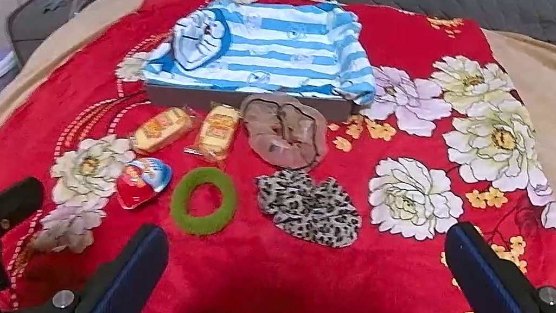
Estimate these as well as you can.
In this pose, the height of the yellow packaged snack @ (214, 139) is 1.6 cm.
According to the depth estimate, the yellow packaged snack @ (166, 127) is 40.8 cm from the camera.
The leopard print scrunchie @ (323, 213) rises 4.5 cm from the bed.
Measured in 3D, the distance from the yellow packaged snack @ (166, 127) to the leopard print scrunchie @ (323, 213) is 23.5 cm.
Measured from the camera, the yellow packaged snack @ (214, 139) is 39.4 cm away.
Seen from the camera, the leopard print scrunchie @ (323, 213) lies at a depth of 31.8 cm.
